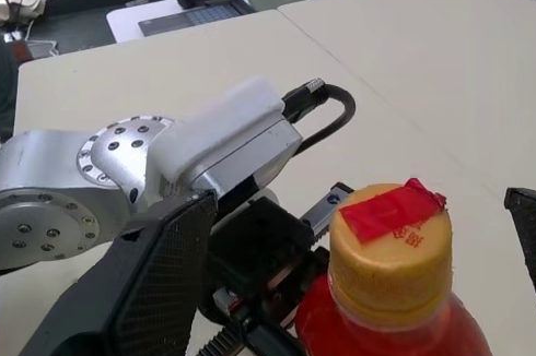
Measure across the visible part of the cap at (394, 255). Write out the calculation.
Actual span ≈ 2.6 cm
Edges: (330, 255), (451, 255)
Span in the image = 451 - 330 = 121 px
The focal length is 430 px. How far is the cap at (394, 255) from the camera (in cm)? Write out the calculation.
Depth = focal length * actual span / span in the image = 430 * 2.6 / 121 = 9.2 cm
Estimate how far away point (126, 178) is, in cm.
19.6
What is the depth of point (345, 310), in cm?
10.1
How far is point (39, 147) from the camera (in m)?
0.212
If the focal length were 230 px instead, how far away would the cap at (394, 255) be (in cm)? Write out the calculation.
Depth = focal length * actual span / span in the image = 230 * 2.6 / 121 = 4.9 cm
